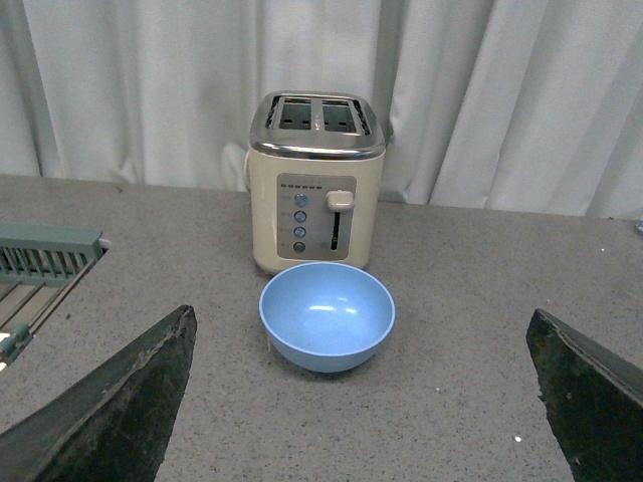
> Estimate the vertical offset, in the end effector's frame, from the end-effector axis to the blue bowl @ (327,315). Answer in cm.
Down by 22.9 cm.
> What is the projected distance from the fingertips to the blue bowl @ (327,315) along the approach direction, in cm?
Roughly 28.2 cm.
